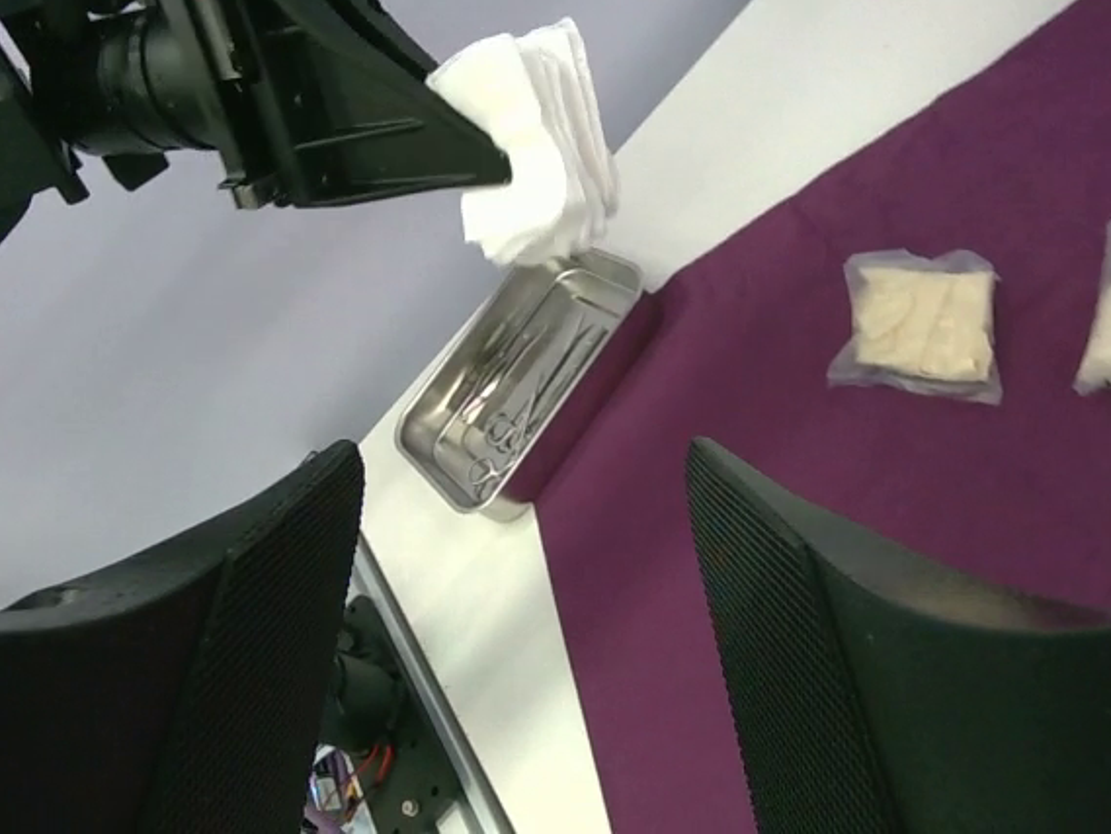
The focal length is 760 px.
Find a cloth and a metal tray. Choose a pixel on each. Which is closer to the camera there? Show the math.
Cloth: at (528, 90), depth: about 23.3 cm
Metal tray: at (489, 399), depth: about 68.8 cm
Compare the depths: 23.3 < 68.8
Closer: cloth
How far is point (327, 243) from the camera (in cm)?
71.5
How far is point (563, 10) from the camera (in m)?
0.720
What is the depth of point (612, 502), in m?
0.554
